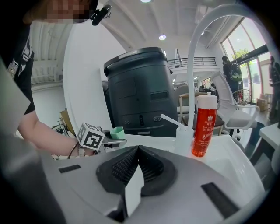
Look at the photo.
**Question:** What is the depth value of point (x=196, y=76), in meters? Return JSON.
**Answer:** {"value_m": 3.689}

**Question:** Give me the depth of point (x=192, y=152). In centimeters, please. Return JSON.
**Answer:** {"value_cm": 19.0}

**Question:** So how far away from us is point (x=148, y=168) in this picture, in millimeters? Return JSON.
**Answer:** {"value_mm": 70}

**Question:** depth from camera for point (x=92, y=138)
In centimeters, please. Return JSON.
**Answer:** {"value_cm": 17.8}

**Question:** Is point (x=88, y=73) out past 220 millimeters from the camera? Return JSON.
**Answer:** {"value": true}

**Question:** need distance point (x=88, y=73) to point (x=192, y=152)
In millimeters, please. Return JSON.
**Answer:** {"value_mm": 688}

